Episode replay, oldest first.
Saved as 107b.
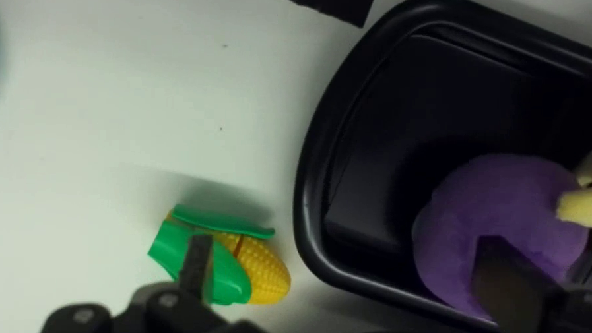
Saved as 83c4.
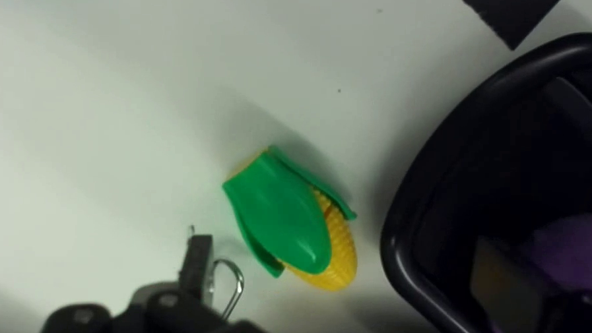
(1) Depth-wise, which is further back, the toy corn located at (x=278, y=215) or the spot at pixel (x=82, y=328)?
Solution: toy corn located at (x=278, y=215)
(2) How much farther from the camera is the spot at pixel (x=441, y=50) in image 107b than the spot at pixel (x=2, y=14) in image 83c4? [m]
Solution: 0.037
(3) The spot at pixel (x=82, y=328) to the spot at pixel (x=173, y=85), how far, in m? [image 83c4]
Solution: 0.156
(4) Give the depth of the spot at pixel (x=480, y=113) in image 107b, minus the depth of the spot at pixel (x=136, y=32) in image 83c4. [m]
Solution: 0.035
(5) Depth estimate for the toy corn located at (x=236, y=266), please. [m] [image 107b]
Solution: 0.233
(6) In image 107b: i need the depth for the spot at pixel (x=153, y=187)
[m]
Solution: 0.264
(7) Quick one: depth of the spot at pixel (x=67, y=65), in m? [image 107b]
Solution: 0.247
